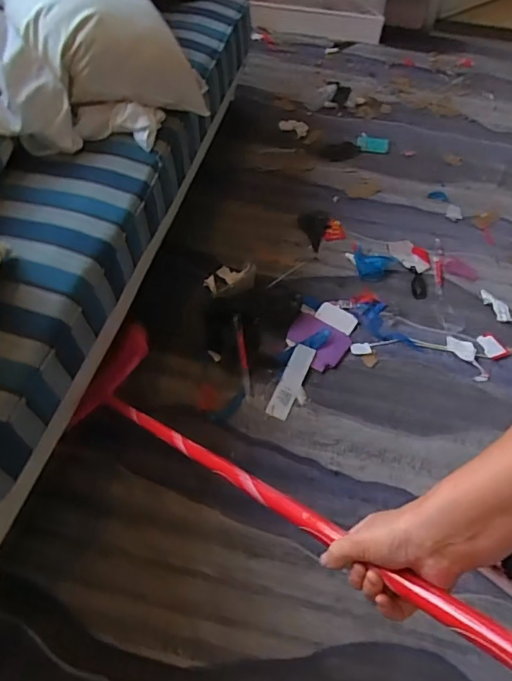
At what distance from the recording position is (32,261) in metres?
0.836

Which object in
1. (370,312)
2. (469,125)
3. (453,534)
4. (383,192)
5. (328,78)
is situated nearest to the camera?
(453,534)

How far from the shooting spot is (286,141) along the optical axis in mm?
1711

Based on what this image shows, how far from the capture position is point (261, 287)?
1297 millimetres

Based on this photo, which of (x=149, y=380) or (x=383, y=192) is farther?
(x=383, y=192)

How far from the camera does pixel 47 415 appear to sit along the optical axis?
31.05 inches

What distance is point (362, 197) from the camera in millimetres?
1545

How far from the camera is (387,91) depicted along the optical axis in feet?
6.230

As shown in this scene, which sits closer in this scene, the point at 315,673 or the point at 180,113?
the point at 315,673

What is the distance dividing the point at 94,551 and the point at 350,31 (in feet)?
7.370

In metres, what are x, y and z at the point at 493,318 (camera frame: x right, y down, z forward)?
(0.603, -0.056, 1.281)

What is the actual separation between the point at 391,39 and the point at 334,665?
7.633 ft

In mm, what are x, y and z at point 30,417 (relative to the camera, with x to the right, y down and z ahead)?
(-344, 117, 752)

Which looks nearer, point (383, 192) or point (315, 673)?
point (315, 673)

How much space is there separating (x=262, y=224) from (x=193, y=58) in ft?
1.542

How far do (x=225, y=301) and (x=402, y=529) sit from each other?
92.8 cm

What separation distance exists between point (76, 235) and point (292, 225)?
73.4 cm

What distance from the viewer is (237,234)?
142.9cm

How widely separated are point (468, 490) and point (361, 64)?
2.128 metres

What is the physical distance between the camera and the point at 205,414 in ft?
3.609

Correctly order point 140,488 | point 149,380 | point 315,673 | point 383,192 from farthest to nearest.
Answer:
point 383,192
point 149,380
point 140,488
point 315,673

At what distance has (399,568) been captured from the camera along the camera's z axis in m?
0.420

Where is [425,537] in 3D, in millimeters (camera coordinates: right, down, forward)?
(130, 151, 393)
